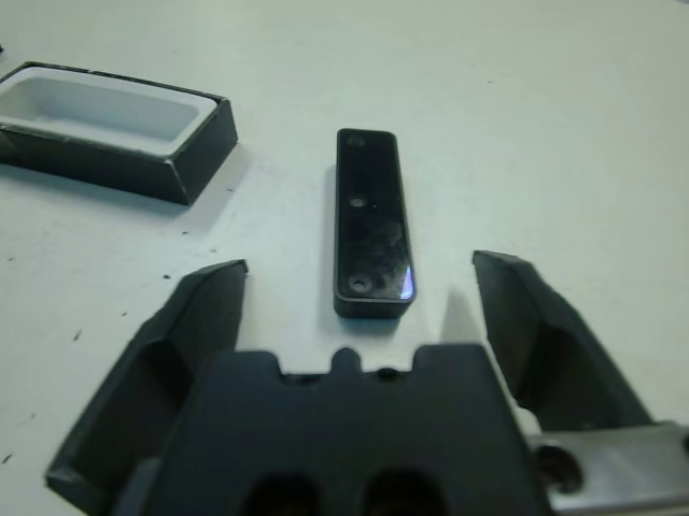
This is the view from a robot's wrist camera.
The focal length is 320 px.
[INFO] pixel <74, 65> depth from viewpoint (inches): 7.3
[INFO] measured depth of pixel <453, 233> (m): 0.142
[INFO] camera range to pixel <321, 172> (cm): 15.4
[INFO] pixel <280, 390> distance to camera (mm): 54
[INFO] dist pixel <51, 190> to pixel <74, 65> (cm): 11.2
